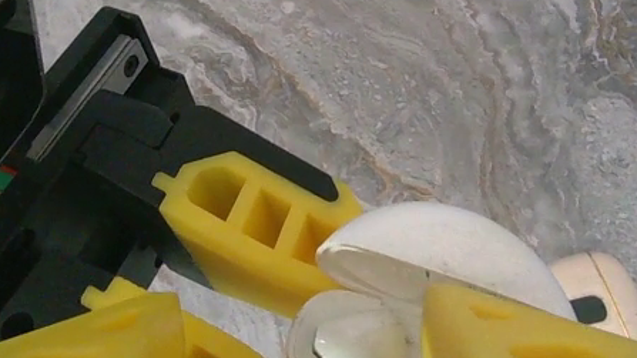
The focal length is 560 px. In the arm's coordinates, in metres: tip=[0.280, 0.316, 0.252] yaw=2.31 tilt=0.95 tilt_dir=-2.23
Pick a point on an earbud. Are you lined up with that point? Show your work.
Earbud: at (362, 345)
Where the gripper would land, going straight down: (315, 321)
Gap right in the picture: about 0.009 m
Gap up in the picture: about -0.004 m
Picture right, in the arm's axes = (cos(yaw), sin(yaw)) = (cos(2.31), sin(2.31)) = (-0.674, 0.739)
Picture up, in the arm's axes = (-sin(yaw), cos(yaw)) = (-0.739, -0.674)
Move = gap right * picture right + gap up * picture up = 0.009 * (-0.674, 0.739) + (-0.004) * (-0.739, -0.674) = (-0.003, 0.009) m
Target = tip + move = (0.280, 0.316) + (-0.003, 0.009) = (0.277, 0.325) m
Length of the move = sqrt((-0.003)^2 + 0.009^2) = 0.009 m
Lined up (within 0.02 m)? 0.009 < 0.02, so yes
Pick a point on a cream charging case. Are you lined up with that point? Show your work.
Cream charging case: at (401, 247)
Where the gripper would land, going straight down: (315, 321)
Gap right in the picture: about 0.017 m
Gap up in the picture: about 0.011 m
Picture right, in the arm's axes = (cos(yaw), sin(yaw)) = (cos(2.31), sin(2.31)) = (-0.674, 0.739)
Picture up, in the arm's axes = (-sin(yaw), cos(yaw)) = (-0.739, -0.674)
Move = gap right * picture right + gap up * picture up = 0.017 * (-0.674, 0.739) + 0.011 * (-0.739, -0.674) = (-0.020, 0.005) m
Target = tip + move = (0.280, 0.316) + (-0.020, 0.005) = (0.260, 0.321) m
Length of the move = sqrt((-0.020)^2 + 0.005^2) = 0.021 m
Lined up (within 0.02 m)? 0.021 >= 0.02, so no
